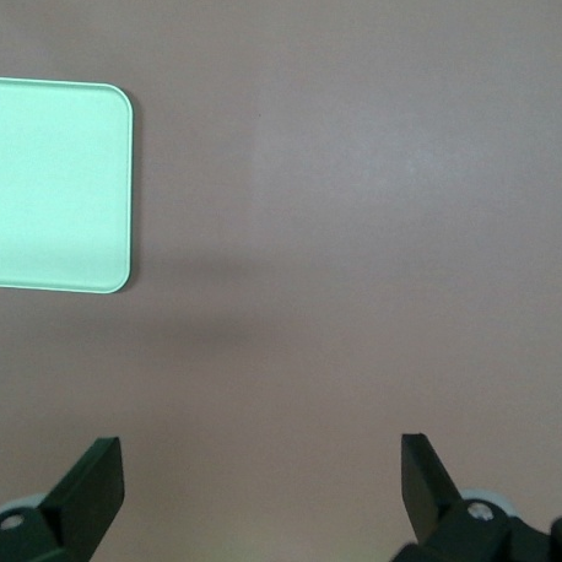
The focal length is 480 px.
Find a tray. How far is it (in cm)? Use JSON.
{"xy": [14, 166], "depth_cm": 60.8}
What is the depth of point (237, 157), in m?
0.605
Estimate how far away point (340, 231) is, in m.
0.617
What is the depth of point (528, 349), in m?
0.635
